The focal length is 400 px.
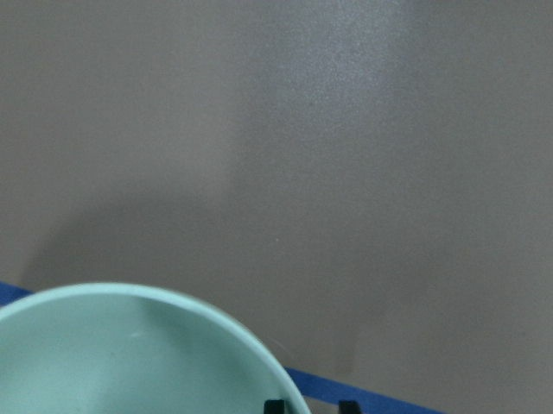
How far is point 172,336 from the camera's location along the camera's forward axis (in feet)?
0.570

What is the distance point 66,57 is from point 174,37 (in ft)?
0.161

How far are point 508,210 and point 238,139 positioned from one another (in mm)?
126

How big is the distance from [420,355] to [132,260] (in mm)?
134

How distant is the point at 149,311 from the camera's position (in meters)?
0.171

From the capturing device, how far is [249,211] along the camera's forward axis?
6.96 inches

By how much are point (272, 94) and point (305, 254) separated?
0.073 m

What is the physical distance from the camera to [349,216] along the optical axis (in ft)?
0.583

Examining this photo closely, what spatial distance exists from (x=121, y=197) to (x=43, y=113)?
0.167 feet

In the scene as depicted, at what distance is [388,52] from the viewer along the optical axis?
0.180 metres

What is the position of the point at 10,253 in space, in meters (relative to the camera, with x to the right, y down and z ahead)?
(-0.116, 0.021, 0.174)

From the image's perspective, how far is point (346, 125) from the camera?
0.586ft

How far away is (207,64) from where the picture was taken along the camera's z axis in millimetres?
178

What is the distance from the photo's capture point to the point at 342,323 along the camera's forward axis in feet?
0.578

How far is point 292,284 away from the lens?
0.578 feet

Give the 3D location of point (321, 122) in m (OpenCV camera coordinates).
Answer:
(0.020, -0.037, 0.178)

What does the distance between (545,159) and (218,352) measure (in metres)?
0.171

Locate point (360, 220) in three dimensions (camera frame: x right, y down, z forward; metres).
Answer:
(0.037, 0.007, 0.178)
